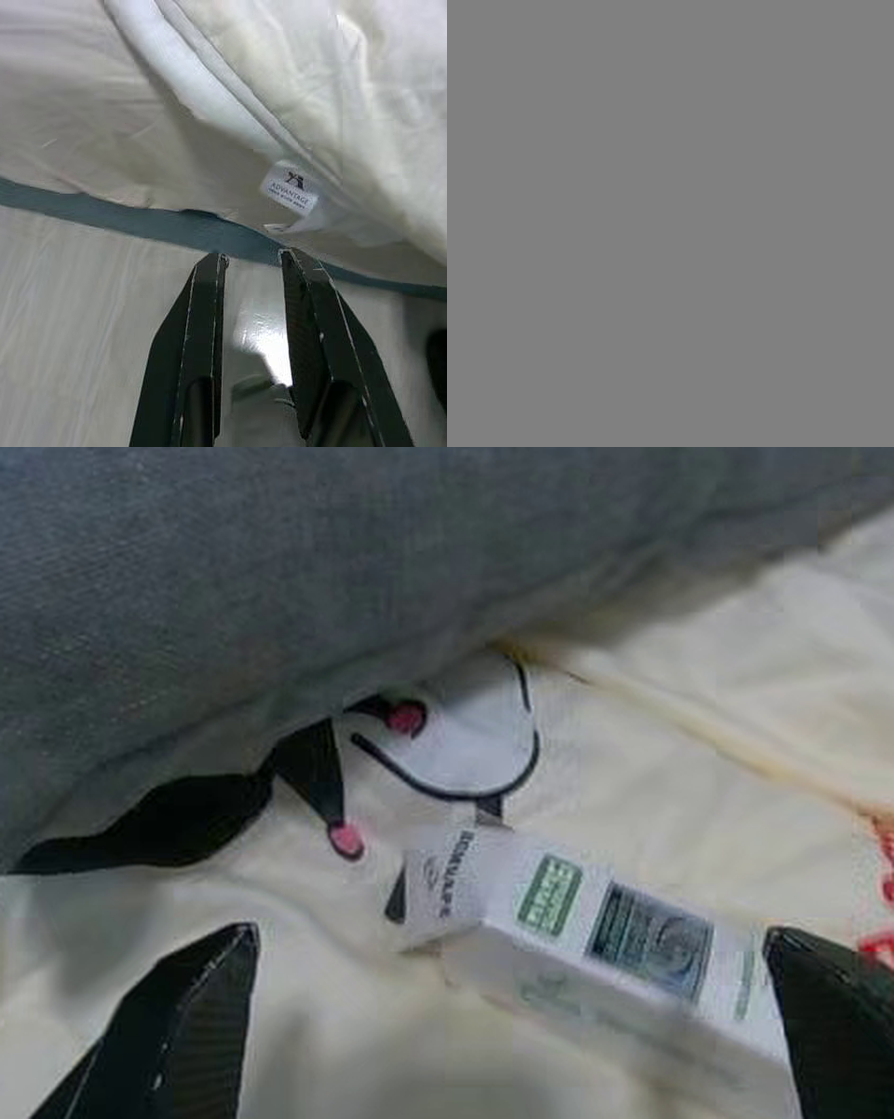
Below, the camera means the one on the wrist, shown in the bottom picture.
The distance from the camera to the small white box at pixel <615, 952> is 17.0 cm.
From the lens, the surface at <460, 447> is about 14.2 cm away.
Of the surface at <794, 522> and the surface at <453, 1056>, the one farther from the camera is the surface at <794, 522>.
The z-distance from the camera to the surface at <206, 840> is 19.4 cm.
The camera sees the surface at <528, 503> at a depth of 16.0 cm.
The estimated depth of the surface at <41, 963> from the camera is 17.3 cm.
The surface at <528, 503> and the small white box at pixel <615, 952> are 8.7 cm apart.
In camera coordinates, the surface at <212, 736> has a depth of 15.5 cm.
